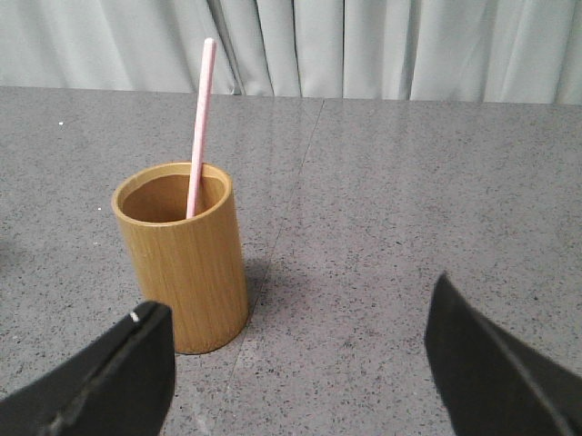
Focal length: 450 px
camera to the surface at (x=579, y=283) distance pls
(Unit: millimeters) 398 millimeters.
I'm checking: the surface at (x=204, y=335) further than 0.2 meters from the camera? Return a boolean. true
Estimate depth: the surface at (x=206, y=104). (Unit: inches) The depth is 13.1 inches.
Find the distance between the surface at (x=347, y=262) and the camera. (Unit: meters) Its depth is about 0.432 meters.
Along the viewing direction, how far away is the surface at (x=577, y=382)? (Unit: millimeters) Approximately 73 millimeters.
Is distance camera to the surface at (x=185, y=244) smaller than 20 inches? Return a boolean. true
